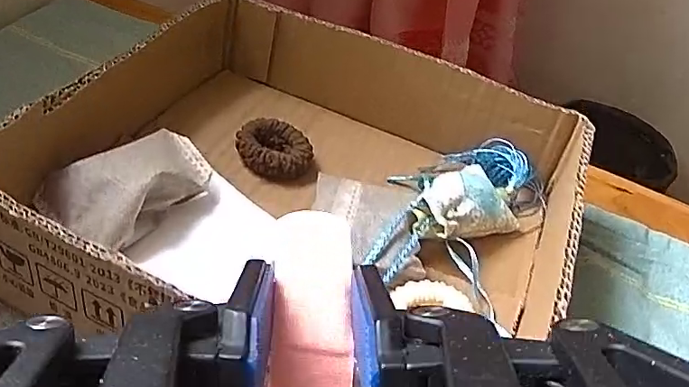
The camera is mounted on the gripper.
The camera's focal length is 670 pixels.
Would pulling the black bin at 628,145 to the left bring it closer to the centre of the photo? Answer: yes
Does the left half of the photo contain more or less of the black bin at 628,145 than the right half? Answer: less
